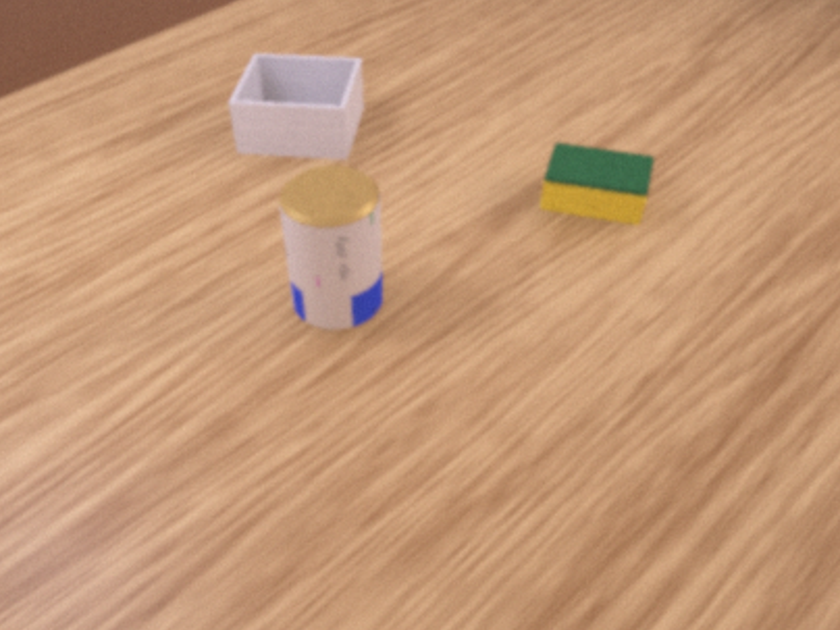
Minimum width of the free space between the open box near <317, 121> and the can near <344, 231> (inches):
6.8 inches
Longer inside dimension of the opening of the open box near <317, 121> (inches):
4.1 inches
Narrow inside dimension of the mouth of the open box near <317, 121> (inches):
3.6 inches
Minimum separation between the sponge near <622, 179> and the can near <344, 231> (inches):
7.1 inches
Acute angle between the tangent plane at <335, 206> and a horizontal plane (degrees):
1°
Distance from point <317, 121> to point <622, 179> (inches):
11.5 inches
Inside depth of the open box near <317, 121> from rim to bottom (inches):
2.0 inches
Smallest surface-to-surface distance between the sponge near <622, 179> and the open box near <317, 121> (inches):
7.8 inches
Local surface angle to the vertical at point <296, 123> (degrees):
0°
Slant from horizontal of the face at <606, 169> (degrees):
0°
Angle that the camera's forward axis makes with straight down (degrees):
47°
